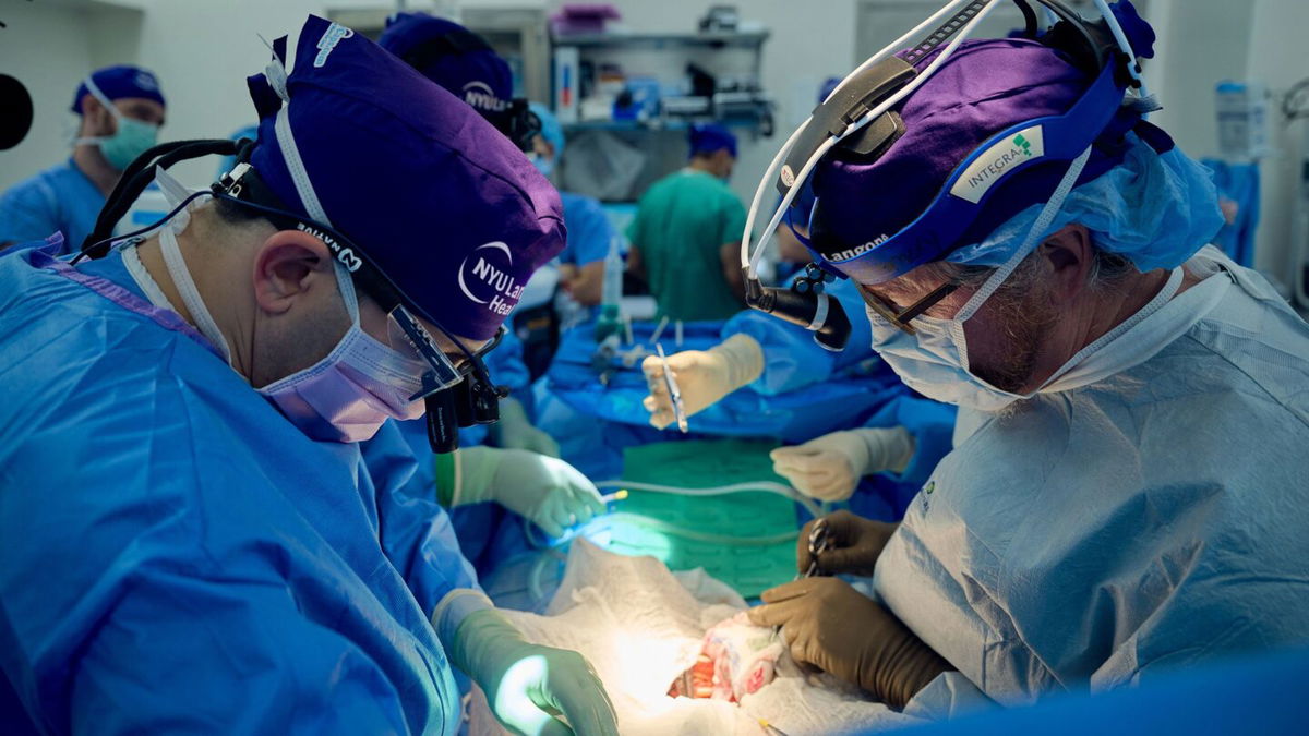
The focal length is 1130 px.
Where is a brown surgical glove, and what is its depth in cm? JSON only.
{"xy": [850, 638], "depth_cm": 94.2}
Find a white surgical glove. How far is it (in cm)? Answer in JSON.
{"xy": [526, 486], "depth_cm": 121.8}
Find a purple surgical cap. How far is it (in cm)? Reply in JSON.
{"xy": [406, 178], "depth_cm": 73.0}
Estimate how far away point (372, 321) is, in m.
0.758
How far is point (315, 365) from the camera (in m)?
0.756
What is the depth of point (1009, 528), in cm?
83.8
